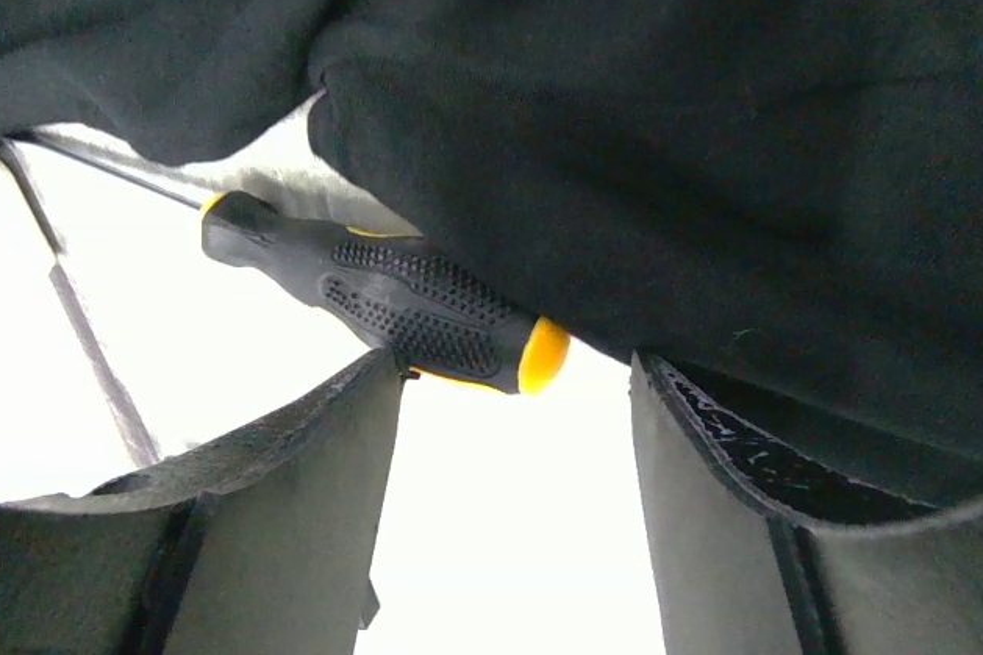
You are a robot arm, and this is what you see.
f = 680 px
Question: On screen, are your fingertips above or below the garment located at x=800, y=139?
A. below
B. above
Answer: A

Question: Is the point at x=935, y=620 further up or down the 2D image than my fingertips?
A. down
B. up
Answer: A

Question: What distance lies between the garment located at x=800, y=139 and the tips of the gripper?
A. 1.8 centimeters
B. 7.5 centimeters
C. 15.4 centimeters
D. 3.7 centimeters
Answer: B

